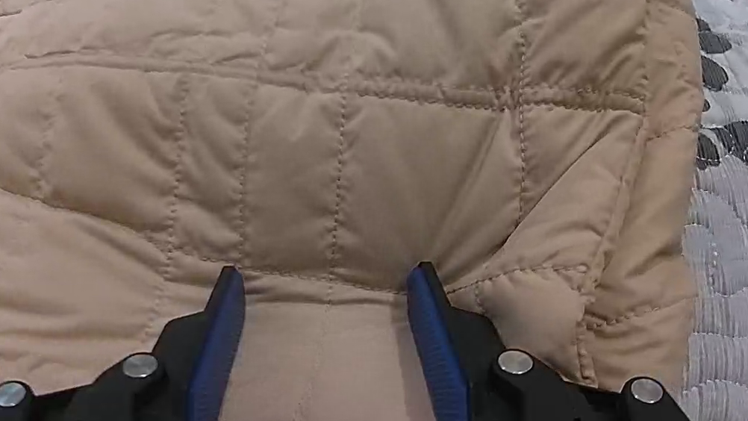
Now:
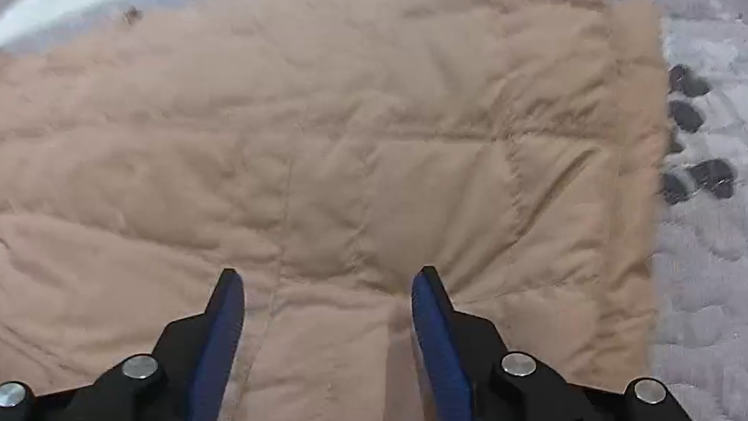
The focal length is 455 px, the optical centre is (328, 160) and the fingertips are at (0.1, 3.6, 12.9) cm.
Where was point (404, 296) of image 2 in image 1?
[393, 291]
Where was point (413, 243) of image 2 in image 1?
[404, 232]
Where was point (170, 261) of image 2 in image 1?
[110, 241]
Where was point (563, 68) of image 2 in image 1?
[589, 17]
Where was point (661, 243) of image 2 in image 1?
[695, 214]
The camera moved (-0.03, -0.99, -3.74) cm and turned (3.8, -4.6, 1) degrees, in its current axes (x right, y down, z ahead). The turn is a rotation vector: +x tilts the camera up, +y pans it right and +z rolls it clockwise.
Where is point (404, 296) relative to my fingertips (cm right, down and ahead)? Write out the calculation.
In image 1: (393, 291)
Lens distortion: too large to triangulate
Depth ≈ 13.0 cm
Right of the camera ≈ 2.3 cm
Down from the camera ≈ 4.0 cm
Offset = (right, down, depth) - fingertips = (2.3, 4.0, 13.0) - (0.1, 3.6, 12.9) = (2.2, 0.4, 0.1) cm
Between the fingers? maybe
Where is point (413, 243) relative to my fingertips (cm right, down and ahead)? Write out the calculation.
In image 1: (404, 232)
Lens distortion: small
With the camera's turn undone = (404, 232) rotated by (-3.8, 4.6, -1) degrees = (445, 263)
Disparity in x = 445 - 413 = 32 px
Pixels from centre = 445 - 328 = 117 px
Depth = (focal length × move right - pixels from centre × move ahead) / disparity = (455 × (-0.03) - 117 × (-3.74)) / 32 = (-13.65 - (-437.58)) / 32 = 423.93 / 32 = 13.2 cm
Right of the camera = (x - centre x) × depth / focal length = (413 - 328) × 13.2 / 455 = 2.5 cm
Down from the camera = (y - centre y) × depth / focal length = (243 - 160) × 13.2 / 455 = 2.4 cm
Offset = (right, down, depth) - fingertips = (2.5, 2.4, 13.2) - (0.1, 3.6, 12.9) = (2.4, -1.2, 0.3) cm
Between the fingers? maybe
